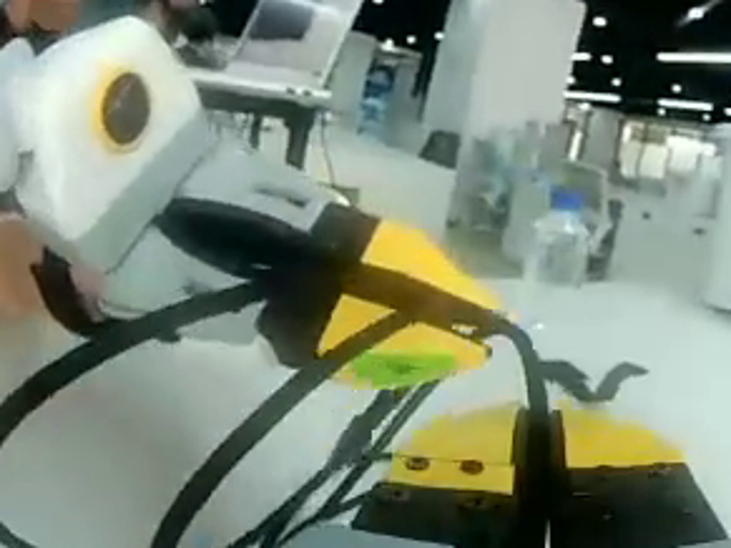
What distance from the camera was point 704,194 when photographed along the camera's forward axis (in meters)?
2.58

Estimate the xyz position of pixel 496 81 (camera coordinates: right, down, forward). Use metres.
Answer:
(1.180, -1.786, 4.609)

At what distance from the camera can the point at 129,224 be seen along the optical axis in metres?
0.18

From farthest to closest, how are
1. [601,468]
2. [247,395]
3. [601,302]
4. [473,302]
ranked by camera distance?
[601,302]
[247,395]
[473,302]
[601,468]

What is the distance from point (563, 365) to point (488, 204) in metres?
3.94

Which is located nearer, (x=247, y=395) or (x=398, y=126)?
(x=247, y=395)

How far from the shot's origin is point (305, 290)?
6.96 inches

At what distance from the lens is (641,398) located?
377mm

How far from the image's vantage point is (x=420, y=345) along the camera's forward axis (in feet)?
0.53

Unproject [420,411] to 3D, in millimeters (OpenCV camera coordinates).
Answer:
(31, 88, 335)

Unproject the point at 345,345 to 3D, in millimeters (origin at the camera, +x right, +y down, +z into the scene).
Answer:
(-7, 22, 161)

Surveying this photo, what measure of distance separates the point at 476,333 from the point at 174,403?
200mm

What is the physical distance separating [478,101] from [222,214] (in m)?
4.81

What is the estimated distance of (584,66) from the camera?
4900mm

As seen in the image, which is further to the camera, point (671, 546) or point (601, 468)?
point (601, 468)

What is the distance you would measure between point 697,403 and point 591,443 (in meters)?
0.36

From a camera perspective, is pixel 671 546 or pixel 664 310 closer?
pixel 671 546

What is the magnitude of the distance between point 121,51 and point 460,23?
17.566 ft

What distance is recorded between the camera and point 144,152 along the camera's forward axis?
0.17 metres

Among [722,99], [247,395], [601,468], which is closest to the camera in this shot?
[601,468]

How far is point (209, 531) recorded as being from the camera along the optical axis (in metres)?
0.20

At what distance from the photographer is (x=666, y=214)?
9.222 feet

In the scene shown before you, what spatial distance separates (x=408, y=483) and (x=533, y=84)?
5.23 m
